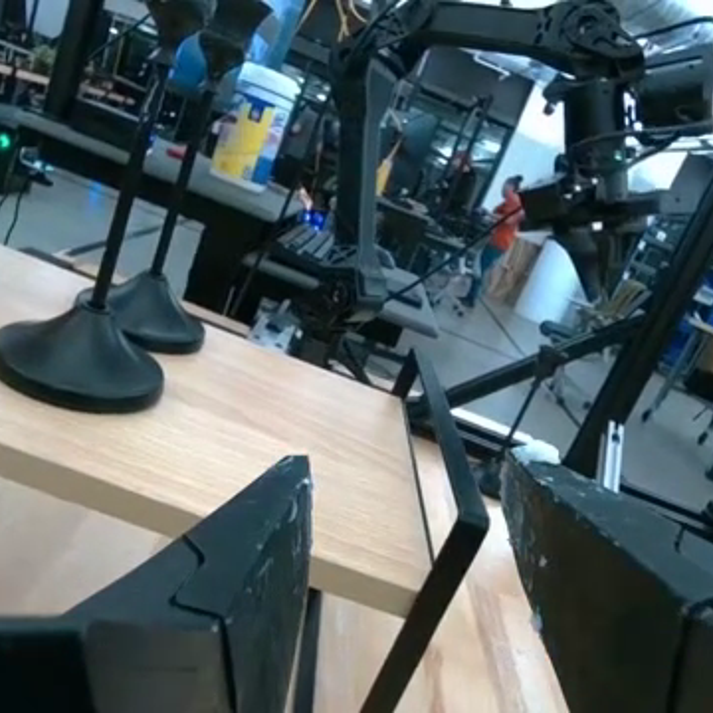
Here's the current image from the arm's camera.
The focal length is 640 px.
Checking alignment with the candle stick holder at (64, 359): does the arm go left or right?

Left

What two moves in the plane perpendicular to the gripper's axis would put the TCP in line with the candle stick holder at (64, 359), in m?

Left: 0.118 metres, down: 0.027 metres

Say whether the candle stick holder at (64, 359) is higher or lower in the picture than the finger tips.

Higher

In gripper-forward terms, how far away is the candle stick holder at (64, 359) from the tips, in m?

0.135 metres

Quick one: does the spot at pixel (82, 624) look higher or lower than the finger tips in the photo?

Lower

